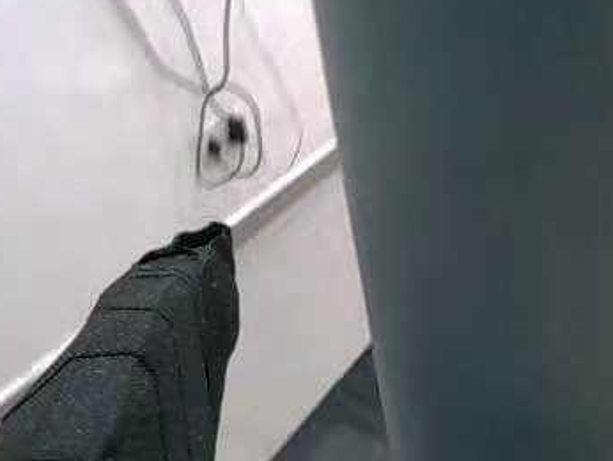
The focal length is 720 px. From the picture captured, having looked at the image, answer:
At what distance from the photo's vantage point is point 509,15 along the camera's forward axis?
41mm

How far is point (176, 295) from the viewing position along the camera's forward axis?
86 millimetres

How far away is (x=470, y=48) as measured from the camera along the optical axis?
0.044 meters

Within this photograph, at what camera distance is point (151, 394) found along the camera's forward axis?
74 mm

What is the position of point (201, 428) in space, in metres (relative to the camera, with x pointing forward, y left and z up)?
(0.084, 0.012, -0.023)

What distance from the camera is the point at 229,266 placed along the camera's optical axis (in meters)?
0.106

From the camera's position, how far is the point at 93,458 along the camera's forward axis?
64 millimetres

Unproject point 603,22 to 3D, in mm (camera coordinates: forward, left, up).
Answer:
(39, -17, 12)

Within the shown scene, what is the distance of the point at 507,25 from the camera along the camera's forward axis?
0.041 metres

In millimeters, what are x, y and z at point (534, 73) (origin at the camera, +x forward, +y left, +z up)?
(42, -14, 10)

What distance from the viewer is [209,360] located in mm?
91

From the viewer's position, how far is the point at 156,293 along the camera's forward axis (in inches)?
3.36
